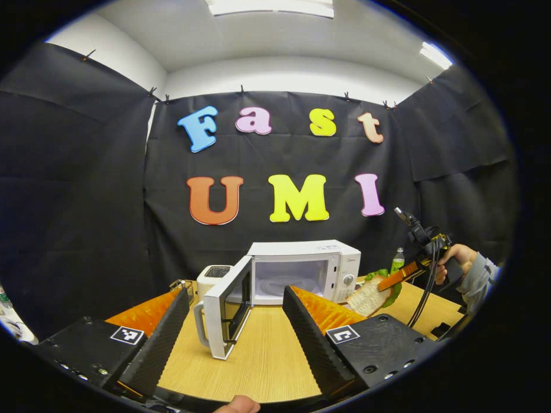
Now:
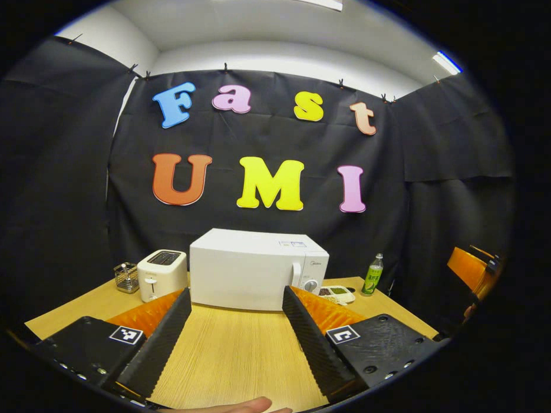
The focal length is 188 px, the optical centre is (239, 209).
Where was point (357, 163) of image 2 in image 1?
[371, 170]
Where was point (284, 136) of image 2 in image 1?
[305, 153]
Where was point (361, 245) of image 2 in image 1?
[384, 243]
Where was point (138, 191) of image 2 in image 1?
[176, 213]
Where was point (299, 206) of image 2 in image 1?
[325, 216]
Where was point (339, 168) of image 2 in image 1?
[356, 177]
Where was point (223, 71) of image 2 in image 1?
[240, 93]
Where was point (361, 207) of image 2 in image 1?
[380, 210]
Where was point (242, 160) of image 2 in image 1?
[270, 178]
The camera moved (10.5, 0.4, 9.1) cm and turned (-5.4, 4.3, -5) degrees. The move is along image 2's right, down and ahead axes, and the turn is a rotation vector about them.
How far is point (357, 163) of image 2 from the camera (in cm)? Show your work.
Same point in image 1: (371, 170)
Lens distortion: too large to triangulate
Estimated depth: about 87.0 cm
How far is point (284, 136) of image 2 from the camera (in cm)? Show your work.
Same point in image 1: (305, 153)
Lens distortion: too large to triangulate
Estimated depth: about 89.8 cm
